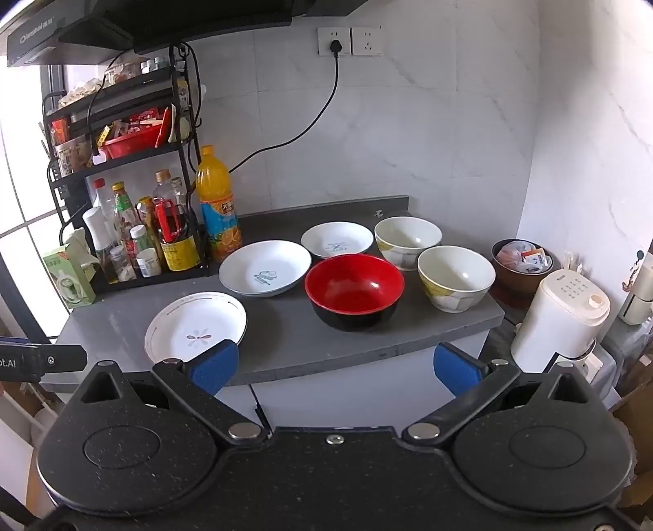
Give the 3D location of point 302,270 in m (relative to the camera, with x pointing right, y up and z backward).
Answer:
(-0.065, 0.007, -0.620)

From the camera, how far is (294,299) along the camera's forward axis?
563mm

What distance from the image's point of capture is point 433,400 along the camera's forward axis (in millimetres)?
535

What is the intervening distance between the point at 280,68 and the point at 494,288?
875 mm

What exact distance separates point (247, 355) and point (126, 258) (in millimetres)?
409

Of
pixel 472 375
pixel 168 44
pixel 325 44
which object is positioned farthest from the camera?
pixel 325 44

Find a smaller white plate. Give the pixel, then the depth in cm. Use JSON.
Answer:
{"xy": [337, 240], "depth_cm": 72.6}

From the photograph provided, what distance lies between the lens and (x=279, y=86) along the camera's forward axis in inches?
24.01

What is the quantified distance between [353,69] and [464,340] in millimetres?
657

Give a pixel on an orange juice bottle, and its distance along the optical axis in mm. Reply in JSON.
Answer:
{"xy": [216, 204], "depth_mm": 583}

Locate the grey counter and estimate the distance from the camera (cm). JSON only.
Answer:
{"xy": [286, 339], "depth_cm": 48.0}

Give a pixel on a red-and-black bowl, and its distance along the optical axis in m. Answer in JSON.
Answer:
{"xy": [354, 290], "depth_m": 0.551}

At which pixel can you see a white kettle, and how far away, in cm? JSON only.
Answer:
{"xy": [559, 319], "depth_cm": 51.8}

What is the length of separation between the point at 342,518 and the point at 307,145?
771 millimetres

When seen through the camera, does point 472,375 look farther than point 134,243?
No

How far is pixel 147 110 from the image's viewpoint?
528mm

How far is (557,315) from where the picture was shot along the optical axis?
0.52 metres

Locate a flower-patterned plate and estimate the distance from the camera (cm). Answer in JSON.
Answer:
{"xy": [196, 326], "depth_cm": 50.8}

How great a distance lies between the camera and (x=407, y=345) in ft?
1.53

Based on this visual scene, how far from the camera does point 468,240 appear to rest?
1.00 metres

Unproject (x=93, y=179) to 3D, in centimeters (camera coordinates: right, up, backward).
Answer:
(-63.4, 24.6, -58.4)

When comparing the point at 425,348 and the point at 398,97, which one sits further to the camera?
the point at 398,97

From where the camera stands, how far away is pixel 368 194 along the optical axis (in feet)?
2.71
